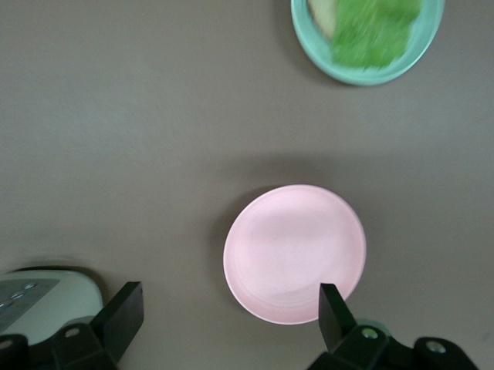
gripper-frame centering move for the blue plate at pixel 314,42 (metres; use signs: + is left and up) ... (-0.094, 0.230)
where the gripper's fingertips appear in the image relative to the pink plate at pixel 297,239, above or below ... below
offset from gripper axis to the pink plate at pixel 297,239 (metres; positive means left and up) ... (-0.078, -0.033)
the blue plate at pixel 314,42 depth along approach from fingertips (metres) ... 0.240
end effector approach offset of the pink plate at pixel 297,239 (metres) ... 0.260
